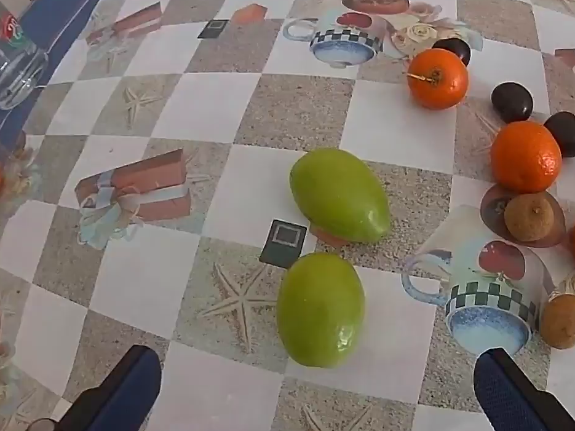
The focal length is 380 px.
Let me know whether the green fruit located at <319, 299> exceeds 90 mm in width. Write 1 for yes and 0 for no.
0
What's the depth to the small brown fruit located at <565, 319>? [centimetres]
14.7 cm
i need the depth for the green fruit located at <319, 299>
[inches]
6.1 in
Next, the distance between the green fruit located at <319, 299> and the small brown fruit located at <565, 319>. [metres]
0.117 m
